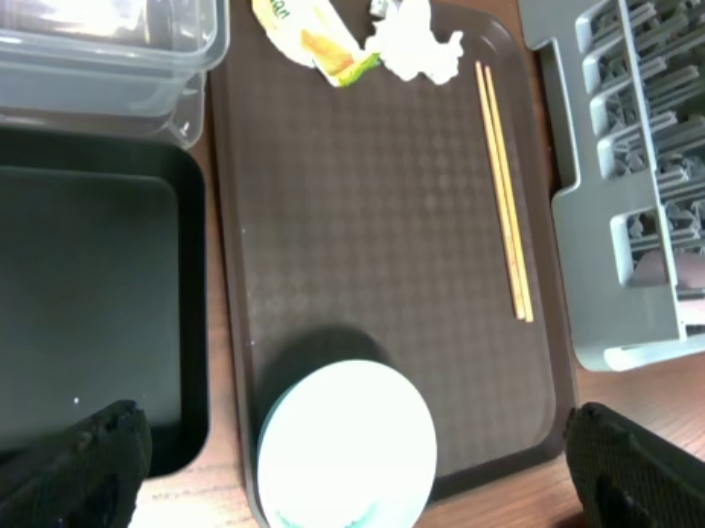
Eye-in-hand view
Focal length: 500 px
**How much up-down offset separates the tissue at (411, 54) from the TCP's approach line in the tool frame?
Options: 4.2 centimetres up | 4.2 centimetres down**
4.2 centimetres up

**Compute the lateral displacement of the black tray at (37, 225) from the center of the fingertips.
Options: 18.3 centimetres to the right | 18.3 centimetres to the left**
18.3 centimetres to the left

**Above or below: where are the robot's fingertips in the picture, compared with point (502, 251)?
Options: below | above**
below

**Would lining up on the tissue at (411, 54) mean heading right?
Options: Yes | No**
Yes

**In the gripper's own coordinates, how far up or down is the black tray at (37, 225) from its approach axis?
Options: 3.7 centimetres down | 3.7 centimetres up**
3.7 centimetres down

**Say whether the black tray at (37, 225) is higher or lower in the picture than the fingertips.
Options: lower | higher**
higher

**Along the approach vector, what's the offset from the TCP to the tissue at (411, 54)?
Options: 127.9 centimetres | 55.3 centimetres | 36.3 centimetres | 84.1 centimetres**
36.3 centimetres

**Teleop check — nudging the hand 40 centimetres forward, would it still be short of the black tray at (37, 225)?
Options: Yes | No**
No

